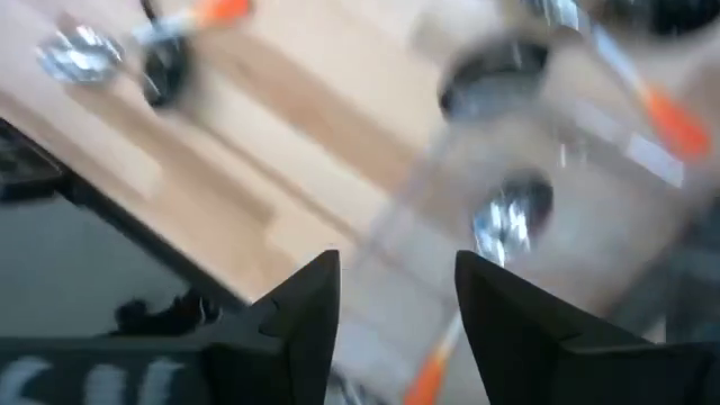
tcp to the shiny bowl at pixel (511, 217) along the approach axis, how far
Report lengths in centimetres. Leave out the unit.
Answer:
12.5
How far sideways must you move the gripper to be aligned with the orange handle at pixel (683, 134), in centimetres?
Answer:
18.5 right
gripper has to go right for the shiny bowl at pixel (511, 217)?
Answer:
Yes
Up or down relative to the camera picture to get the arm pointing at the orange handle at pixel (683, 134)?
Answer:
up
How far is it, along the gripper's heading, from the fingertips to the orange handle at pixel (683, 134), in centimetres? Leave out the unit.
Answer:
12.6
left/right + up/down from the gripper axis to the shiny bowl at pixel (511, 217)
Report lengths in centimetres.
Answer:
8.6 right; 3.6 down
